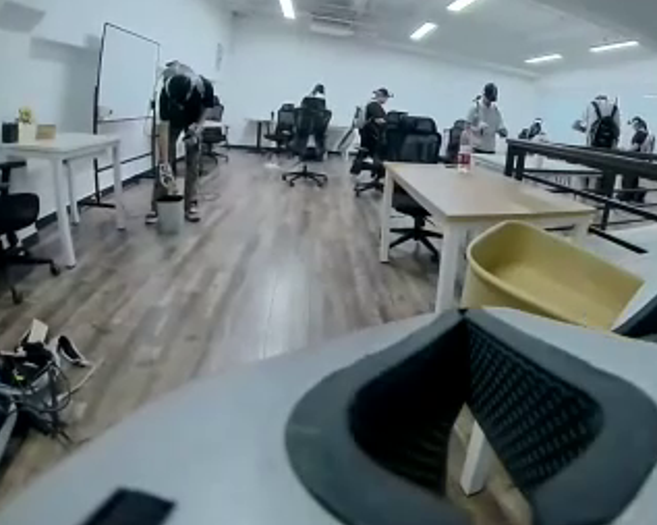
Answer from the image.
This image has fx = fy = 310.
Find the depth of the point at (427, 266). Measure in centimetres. 231.7 cm
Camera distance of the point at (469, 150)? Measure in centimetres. 186.4 cm
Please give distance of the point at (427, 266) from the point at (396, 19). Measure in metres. 5.397 m
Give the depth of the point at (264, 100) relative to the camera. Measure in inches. 247.6 in
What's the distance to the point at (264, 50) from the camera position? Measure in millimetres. 5802 mm
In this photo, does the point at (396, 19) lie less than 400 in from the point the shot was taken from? yes
